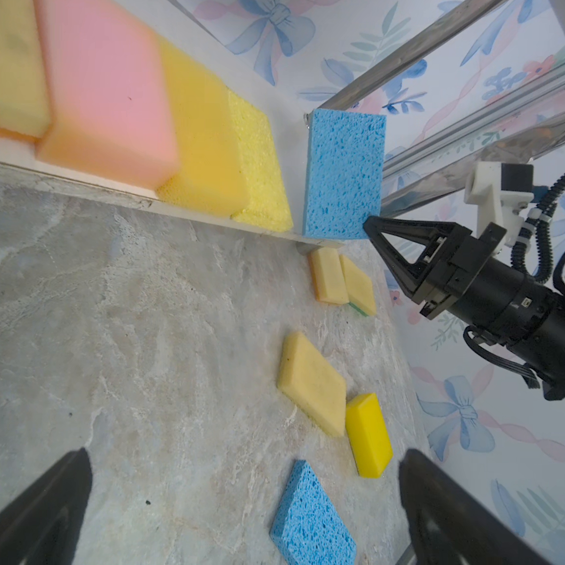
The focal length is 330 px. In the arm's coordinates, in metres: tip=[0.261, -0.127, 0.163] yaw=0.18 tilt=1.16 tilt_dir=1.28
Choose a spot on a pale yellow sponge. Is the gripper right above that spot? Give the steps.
Pale yellow sponge: at (311, 382)
Where the gripper would land: (45, 471)
Error right in the picture ≈ 0.255 m
Error up in the picture ≈ 0.080 m
Picture right, in the arm's axes = (cos(yaw), sin(yaw)) = (cos(0.18), sin(0.18)) = (0.984, 0.179)
Picture up, in the arm's axes = (-sin(yaw), cos(yaw)) = (-0.179, 0.984)
Move = error right × picture right + error up × picture up = 0.255 × (0.984, 0.179) + 0.080 × (-0.179, 0.984) = (0.237, 0.124) m
Target = tip + move = (0.261, -0.127) + (0.237, 0.124) = (0.498, -0.003) m
Distance to move = √(0.237² + 0.124²) = 0.267 m
Lined up (within 0.02 m)? 0.267 ≥ 0.02, so no
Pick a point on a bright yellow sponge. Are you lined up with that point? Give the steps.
Bright yellow sponge: at (367, 431)
Where the gripper would land: (45, 471)
Error right in the picture ≈ 0.375 m
Error up in the picture ≈ 0.038 m
Picture right, in the arm's axes = (cos(yaw), sin(yaw)) = (cos(0.18), sin(0.18)) = (0.984, 0.179)
Picture up, in the arm's axes = (-sin(yaw), cos(yaw)) = (-0.179, 0.984)
Move = error right × picture right + error up × picture up = 0.375 × (0.984, 0.179) + 0.038 × (-0.179, 0.984) = (0.362, 0.105) m
Target = tip + move = (0.261, -0.127) + (0.362, 0.105) = (0.623, -0.022) m
Distance to move = √(0.362² + 0.105²) = 0.377 m
Lined up (within 0.02 m)? 0.377 ≥ 0.02, so no
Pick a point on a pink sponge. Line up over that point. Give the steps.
Pink sponge: at (112, 138)
Where the gripper would land: (45, 471)
Error right in the picture ≈ -0.037 m, ignoring height (the point only appears right of the landing spot because of the viewpoint)
Error up in the picture ≈ 0.143 m
Picture right, in the arm's axes = (cos(yaw), sin(yaw)) = (cos(0.18), sin(0.18)) = (0.984, 0.179)
Picture up, in the arm's axes = (-sin(yaw), cos(yaw)) = (-0.179, 0.984)
Move = error right × picture right + error up × picture up = -0.037 × (0.984, 0.179) + 0.143 × (-0.179, 0.984) = (-0.062, 0.134) m
Target = tip + move = (0.261, -0.127) + (-0.062, 0.134) = (0.199, 0.007) m
Distance to move = √((-0.062)² + 0.134²) = 0.148 m
Already lined up (within 0.02 m)? 0.148 ≥ 0.02, so no
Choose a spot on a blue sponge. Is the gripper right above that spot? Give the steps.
Blue sponge: at (311, 537)
Where the gripper would land: (45, 471)
Error right in the picture ≈ 0.249 m
Error up in the picture ≈ -0.055 m
Picture right, in the arm's axes = (cos(yaw), sin(yaw)) = (cos(0.18), sin(0.18)) = (0.984, 0.179)
Picture up, in the arm's axes = (-sin(yaw), cos(yaw)) = (-0.179, 0.984)
Move = error right × picture right + error up × picture up = 0.249 × (0.984, 0.179) + (-0.055) × (-0.179, 0.984) = (0.255, -0.010) m
Target = tip + move = (0.261, -0.127) + (0.255, -0.010) = (0.516, -0.137) m
Distance to move = √(0.255² + (-0.010)²) = 0.255 m
Lined up (within 0.02 m)? 0.255 ≥ 0.02, so no
